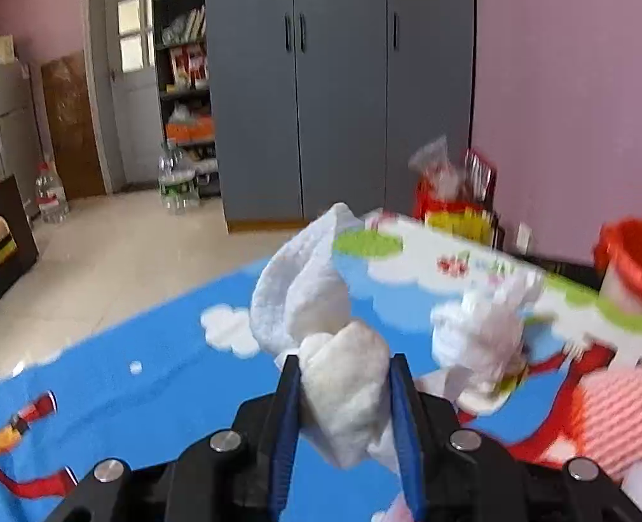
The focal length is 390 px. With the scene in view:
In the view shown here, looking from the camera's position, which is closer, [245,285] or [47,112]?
[245,285]

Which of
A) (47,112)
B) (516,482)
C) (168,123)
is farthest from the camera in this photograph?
(47,112)

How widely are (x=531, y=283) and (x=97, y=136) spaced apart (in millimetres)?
3222

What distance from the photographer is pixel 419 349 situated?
0.342 meters

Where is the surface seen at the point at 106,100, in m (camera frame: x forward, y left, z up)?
(2.627, 1.749, 1.297)

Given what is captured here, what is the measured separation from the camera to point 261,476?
0.225ft

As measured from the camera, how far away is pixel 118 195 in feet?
9.273

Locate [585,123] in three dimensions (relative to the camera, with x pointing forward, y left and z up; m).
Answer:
(0.788, -0.668, 0.361)

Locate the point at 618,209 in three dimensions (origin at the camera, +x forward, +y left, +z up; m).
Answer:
(0.686, -0.664, 0.122)

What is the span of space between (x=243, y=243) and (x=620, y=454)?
184.5cm

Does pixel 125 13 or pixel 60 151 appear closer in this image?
pixel 125 13

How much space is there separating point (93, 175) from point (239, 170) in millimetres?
1815

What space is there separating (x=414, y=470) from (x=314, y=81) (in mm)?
1760

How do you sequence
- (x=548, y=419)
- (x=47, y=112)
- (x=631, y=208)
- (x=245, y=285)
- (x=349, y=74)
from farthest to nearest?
(x=47, y=112)
(x=349, y=74)
(x=631, y=208)
(x=245, y=285)
(x=548, y=419)

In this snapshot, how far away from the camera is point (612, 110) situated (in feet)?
2.172

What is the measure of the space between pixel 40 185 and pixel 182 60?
1.451m

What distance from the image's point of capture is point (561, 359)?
0.307m

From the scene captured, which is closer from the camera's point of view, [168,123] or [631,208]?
[631,208]

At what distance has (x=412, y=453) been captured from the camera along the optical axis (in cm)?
7.5

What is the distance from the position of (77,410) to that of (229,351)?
161 millimetres

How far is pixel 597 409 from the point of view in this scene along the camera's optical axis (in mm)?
198

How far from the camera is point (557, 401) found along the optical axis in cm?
26.6

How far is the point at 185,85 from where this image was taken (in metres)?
2.213
